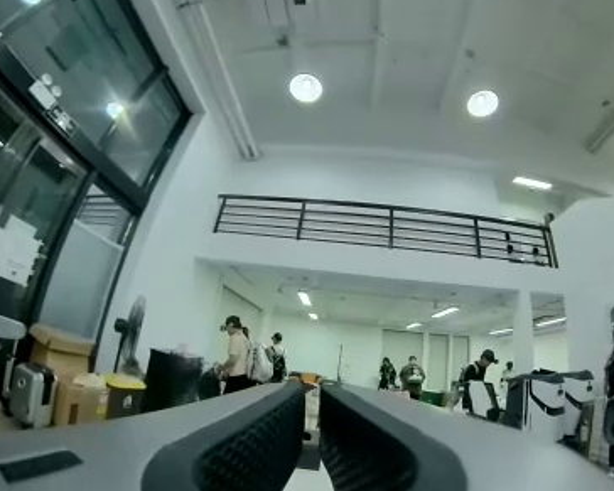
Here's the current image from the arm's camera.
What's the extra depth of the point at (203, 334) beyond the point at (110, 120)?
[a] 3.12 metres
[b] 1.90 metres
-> [b]
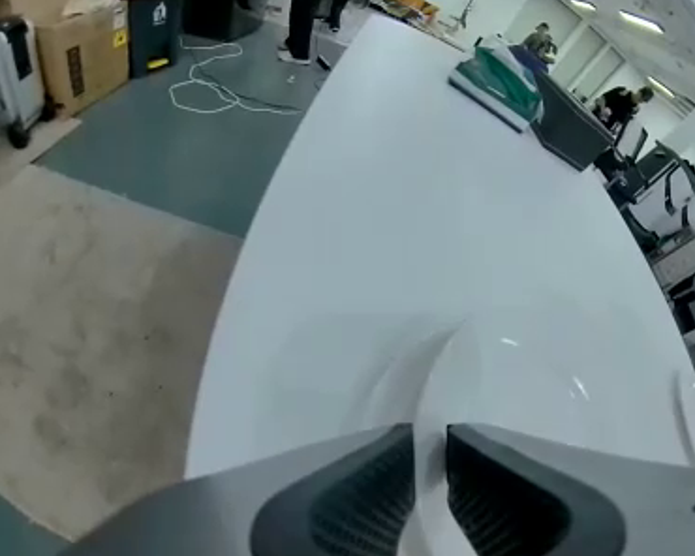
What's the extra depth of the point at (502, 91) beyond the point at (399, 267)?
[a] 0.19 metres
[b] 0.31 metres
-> [a]
